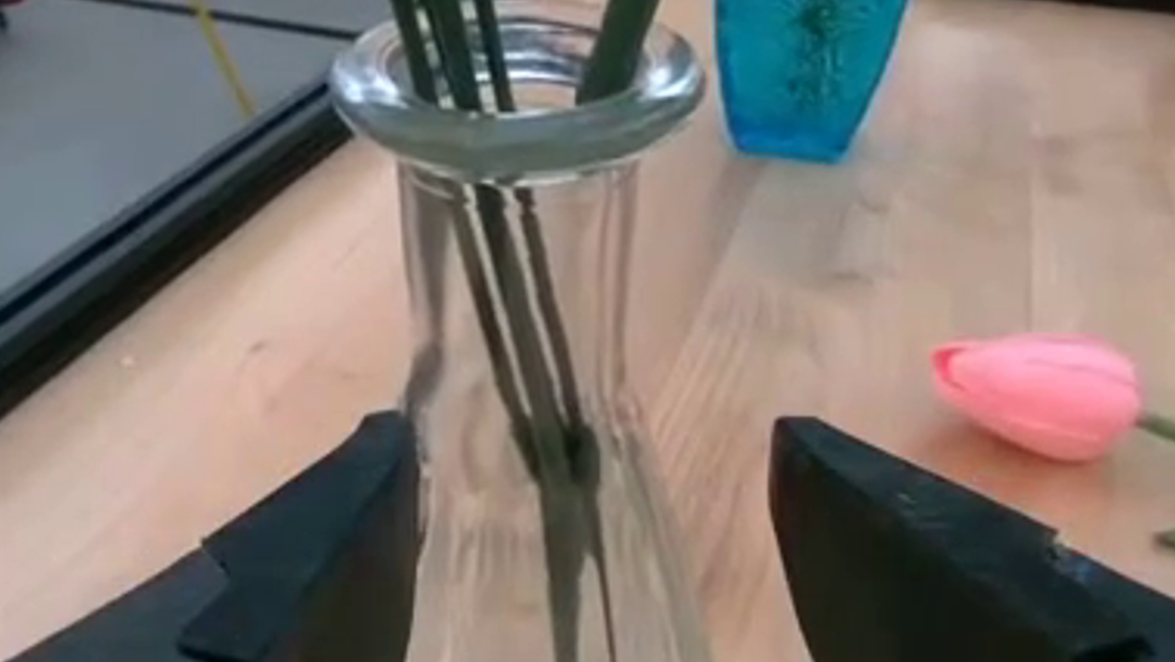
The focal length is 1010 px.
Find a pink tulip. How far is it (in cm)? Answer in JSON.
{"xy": [1042, 386], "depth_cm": 23.9}
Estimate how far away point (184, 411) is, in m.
0.270
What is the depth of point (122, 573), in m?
0.225
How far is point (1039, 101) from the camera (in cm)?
43.2
